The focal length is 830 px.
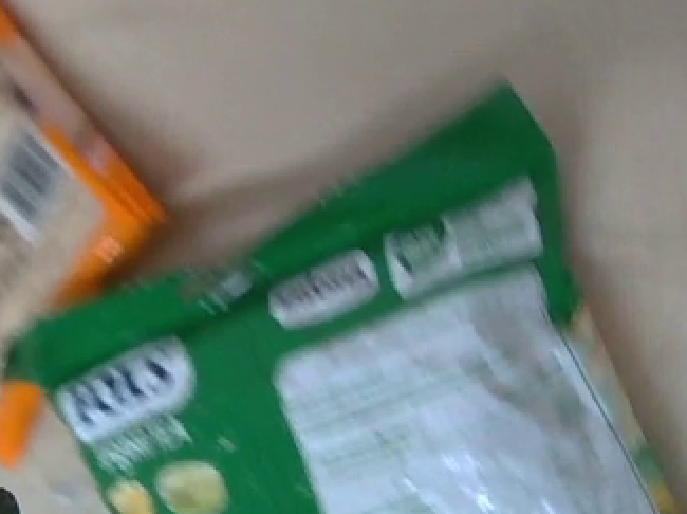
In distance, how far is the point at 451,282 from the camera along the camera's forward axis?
14.2 cm

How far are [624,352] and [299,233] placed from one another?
6.6 cm

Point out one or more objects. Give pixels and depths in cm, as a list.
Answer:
- glossy green bag [387,394]: 14.6 cm

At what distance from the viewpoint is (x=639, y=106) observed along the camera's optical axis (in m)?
0.145

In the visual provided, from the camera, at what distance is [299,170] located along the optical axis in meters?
0.178

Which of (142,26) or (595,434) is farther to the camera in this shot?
(142,26)

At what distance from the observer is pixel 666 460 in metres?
0.154

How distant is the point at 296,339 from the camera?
0.157 metres

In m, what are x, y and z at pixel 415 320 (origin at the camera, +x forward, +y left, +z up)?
(0.145, -0.013, -0.011)

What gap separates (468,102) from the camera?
0.159 metres

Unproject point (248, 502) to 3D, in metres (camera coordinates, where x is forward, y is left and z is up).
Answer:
(0.164, 0.018, -0.048)

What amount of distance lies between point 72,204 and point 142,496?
0.213ft

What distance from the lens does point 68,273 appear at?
193 mm

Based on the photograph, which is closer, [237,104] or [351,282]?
[351,282]

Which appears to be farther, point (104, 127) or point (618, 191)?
point (104, 127)

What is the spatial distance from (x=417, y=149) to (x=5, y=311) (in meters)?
0.112

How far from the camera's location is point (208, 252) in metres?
0.193
